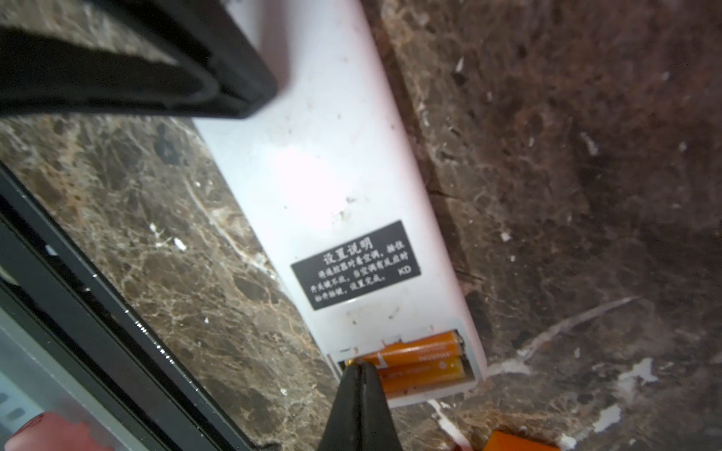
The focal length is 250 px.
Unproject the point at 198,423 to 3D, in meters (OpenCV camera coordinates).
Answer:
(-0.084, 0.093, 0.133)

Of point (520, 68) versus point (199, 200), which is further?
point (199, 200)

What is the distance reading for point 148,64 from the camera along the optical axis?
54mm

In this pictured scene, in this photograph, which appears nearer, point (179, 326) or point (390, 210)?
point (390, 210)

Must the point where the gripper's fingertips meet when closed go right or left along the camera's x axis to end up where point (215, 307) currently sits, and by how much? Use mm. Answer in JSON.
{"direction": "left", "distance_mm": 60}

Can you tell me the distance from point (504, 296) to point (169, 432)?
18.0 centimetres

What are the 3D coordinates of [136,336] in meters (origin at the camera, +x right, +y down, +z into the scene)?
(-0.103, 0.044, 0.118)

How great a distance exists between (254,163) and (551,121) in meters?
0.09

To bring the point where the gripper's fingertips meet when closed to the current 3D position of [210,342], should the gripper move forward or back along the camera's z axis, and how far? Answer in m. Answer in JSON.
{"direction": "forward", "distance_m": 0.021}

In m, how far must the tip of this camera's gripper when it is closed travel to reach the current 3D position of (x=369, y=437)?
0.04

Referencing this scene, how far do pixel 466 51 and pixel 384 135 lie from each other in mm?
36

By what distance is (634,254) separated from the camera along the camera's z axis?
0.279 feet

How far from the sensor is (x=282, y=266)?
78mm

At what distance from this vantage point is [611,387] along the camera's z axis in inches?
4.01

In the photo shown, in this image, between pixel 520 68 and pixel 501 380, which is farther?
pixel 501 380

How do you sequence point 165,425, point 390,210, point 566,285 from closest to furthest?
point 390,210 < point 566,285 < point 165,425

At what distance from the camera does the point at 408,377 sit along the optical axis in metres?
0.09

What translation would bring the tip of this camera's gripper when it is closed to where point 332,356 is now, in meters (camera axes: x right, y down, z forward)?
(-0.008, -0.011, -0.007)

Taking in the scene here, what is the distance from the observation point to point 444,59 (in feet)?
0.24

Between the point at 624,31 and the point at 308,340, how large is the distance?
13.8 centimetres

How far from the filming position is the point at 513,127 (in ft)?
0.25

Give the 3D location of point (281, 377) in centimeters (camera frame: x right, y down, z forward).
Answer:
(-3.6, 6.2, 11.8)

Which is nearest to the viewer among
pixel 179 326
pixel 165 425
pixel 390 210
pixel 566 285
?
pixel 390 210

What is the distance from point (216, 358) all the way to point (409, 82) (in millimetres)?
133

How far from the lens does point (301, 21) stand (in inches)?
2.33

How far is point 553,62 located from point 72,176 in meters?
0.17

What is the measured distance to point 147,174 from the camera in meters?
0.09
